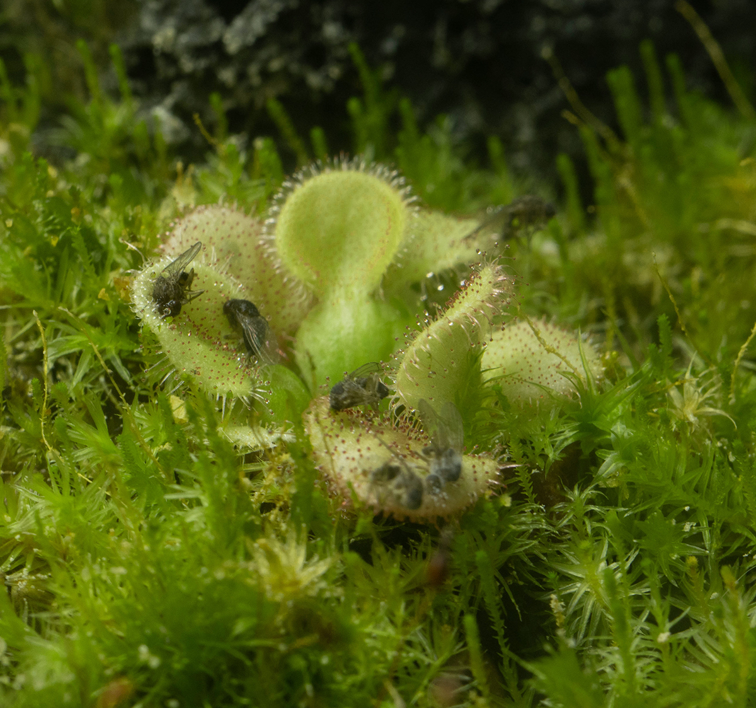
**How far are the round sundew leaf at column 397, row 446 and the upright sundew leaf at column 341, row 260 from each other? (Unit: cm)**
~1.3 centimetres.

**How far do you reckon the black fly at column 442, row 444 is from the spot at pixel column 74, row 338? (Unit: cm)**
~2.0 centimetres.

**How far away does the small gnat at column 359, row 389 sit from the point where this was shot? (Unit: cm)**
~4.5 centimetres.

**Are the camera and the round sundew leaf at column 397, row 446 separated by more than 3 centimetres?**
Yes.

